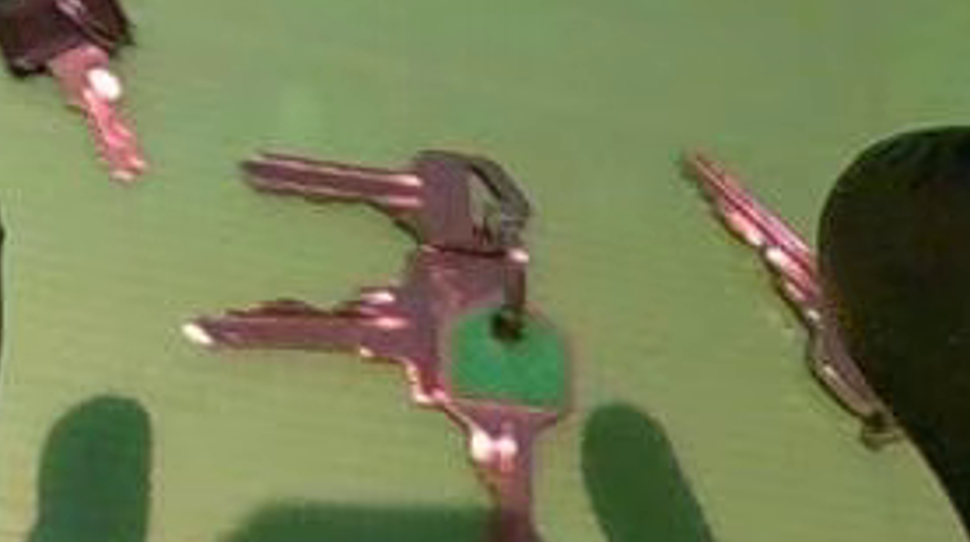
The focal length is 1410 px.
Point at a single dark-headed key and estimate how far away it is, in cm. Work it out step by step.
Pixel: (54, 26)
Edge pixels: (28, 79), (131, 33)
Span in pixels = √((131 - 28)² + (79 - 33)²) = 113 px
Actual span ≈ 1.7 cm
Depth = focal length × actual span / span in pixels = 1410 × 1.7 / 113 = 21.2 cm
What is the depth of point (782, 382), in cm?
22.7
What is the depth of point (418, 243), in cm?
22.3
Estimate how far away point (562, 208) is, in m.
0.233
